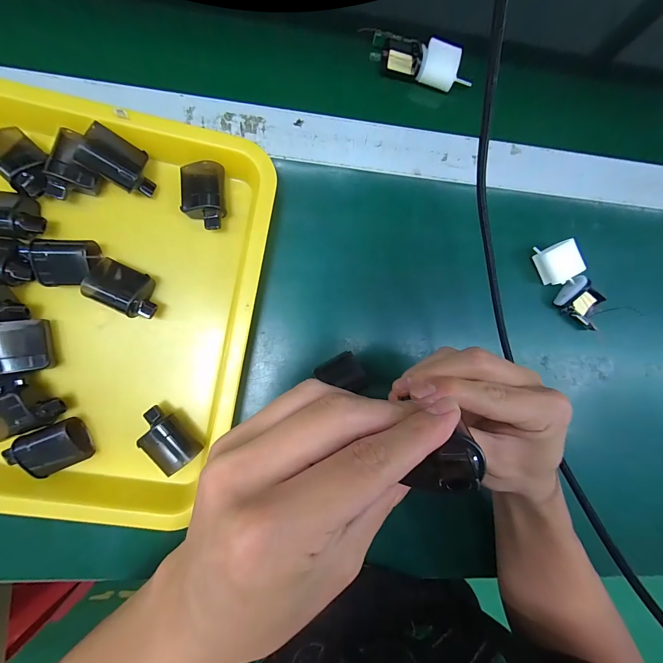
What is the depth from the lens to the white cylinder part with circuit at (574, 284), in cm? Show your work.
Edge pixels: (550, 246), (594, 330)
Actual size across the line of sight: about 9.7 cm
Size in pixels = sqrt((594 - 550)^2 + (330 - 246)^2) = 95 px
Focal length: about 310 px
Depth = focal length * actual size / size in pixels = 310 * 9.7 / 95 = 31.7 cm
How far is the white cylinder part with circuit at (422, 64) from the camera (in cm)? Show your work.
Edge pixels: (358, 32), (459, 67)
Actual size across the line of sight: about 10.8 cm
Size in pixels = sqrt((459 - 358)^2 + (67 - 32)^2) = 107 px
Depth = focal length * actual size / size in pixels = 310 * 10.8 / 107 = 31.3 cm
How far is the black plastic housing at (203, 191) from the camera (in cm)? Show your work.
Edge pixels: (207, 160), (207, 230)
Actual size across the line of sight: about 6.2 cm
Size in pixels = 230 - 160 = 70 px
Depth = focal length * actual size / size in pixels = 310 * 6.2 / 70 = 27.5 cm
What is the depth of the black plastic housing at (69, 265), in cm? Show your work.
Edge pixels: (27, 255), (102, 257)
Actual size across the line of sight: about 6.3 cm
Size in pixels = sqrt((102 - 27)^2 + (257 - 255)^2) = 75 px
Depth = focal length * actual size / size in pixels = 310 * 6.3 / 75 = 26.0 cm
